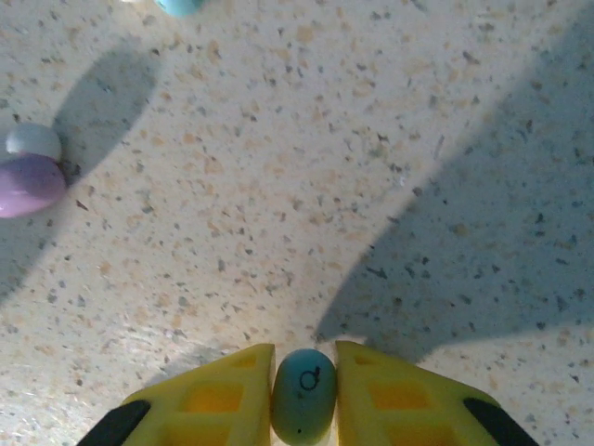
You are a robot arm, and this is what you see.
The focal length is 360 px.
- Calculate the distance from point (394, 104) to the pale blue earbud at (303, 395). Give it in cm. Round it.
- 7 cm or so.
- Is point (191, 127) at less than 5 cm from the camera?
- No.
- Camera-to-point (428, 130) range? Give it in cm. Round it.
- Roughly 9 cm from the viewpoint.
